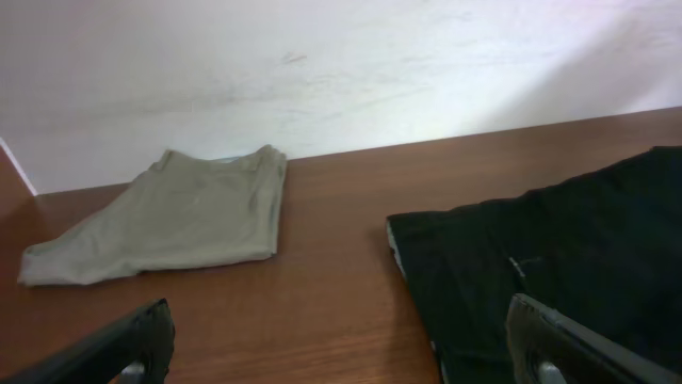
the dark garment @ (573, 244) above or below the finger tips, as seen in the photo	Above.
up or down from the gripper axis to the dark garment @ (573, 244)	Down.
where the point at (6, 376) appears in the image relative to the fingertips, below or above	Below.
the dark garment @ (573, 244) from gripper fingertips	34.2 centimeters.
